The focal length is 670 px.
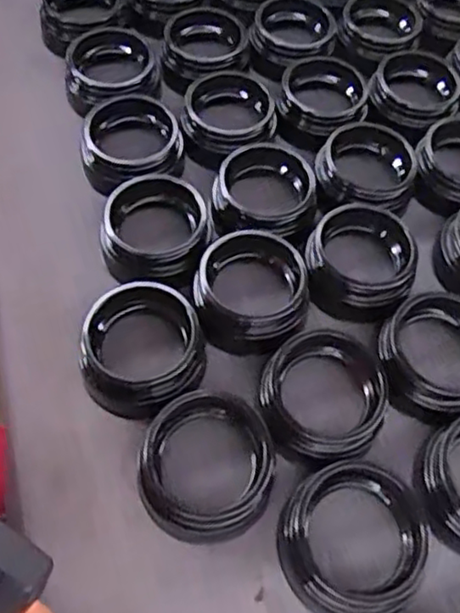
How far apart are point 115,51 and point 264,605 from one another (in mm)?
368

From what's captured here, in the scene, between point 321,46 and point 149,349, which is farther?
point 321,46

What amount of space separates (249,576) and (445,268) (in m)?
0.22

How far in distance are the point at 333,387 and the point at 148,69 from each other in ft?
0.82

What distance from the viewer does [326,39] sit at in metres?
0.48

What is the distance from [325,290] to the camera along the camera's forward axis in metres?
0.40

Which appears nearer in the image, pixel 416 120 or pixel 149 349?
pixel 149 349

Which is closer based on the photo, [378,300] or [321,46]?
[378,300]

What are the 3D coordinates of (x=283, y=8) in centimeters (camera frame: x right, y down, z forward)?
(4.3, -23.5, 49.9)

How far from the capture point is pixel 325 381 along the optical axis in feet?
1.23

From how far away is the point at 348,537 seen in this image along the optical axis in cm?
34.0

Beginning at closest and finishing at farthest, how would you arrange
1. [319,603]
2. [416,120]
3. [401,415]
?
[319,603] < [401,415] < [416,120]

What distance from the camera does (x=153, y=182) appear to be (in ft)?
1.31

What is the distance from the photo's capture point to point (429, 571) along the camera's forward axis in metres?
0.33

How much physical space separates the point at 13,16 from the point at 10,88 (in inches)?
2.88

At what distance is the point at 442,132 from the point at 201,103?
16.9cm

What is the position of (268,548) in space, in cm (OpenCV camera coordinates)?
(1.9, 11.4, 33.5)

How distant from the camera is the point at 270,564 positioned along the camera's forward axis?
1.090ft

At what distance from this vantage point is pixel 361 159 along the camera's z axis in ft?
1.46

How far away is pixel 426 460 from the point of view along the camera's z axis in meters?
0.36

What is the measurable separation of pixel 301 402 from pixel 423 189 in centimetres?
17.4

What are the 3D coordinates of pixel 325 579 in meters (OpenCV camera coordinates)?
(0.045, 0.126, 0.331)

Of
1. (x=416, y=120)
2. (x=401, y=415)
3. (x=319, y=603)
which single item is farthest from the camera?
(x=416, y=120)
